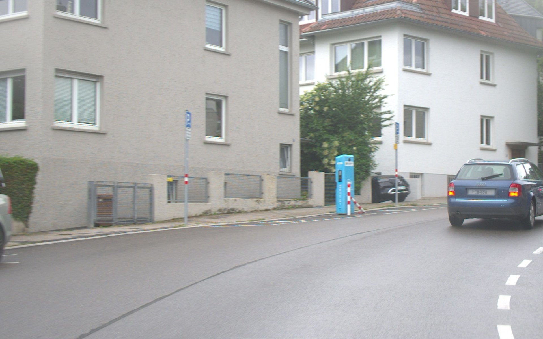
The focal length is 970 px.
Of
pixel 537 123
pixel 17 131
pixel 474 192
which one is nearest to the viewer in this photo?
pixel 474 192

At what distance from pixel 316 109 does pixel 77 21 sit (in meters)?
13.3

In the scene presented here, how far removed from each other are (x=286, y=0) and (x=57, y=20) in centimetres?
1030

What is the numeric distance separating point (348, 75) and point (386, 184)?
4.39 metres

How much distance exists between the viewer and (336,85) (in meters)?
37.3

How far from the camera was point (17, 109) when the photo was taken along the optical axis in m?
26.8

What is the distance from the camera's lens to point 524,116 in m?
46.5

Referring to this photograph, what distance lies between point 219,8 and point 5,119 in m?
8.32

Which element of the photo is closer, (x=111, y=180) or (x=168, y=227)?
(x=168, y=227)

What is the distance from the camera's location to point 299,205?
33168 millimetres

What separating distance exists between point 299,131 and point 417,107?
8117mm

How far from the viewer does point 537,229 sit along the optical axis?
19.5 meters

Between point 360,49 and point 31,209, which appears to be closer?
point 31,209

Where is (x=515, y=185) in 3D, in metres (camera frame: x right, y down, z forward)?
(4.84, 0.38, 19.09)

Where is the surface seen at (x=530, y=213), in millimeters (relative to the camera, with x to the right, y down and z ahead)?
(5140, 926, 19115)

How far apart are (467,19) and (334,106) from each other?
9987 millimetres

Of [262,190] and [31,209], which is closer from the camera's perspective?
[31,209]

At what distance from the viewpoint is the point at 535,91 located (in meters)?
47.2

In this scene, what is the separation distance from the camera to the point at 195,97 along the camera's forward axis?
3039 cm

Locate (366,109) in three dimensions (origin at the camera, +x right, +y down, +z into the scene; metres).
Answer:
(3.62, -2.11, 36.33)

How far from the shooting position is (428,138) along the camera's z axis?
41.5 metres

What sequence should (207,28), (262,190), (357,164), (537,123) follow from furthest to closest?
(537,123)
(262,190)
(207,28)
(357,164)

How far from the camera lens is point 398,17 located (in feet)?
132
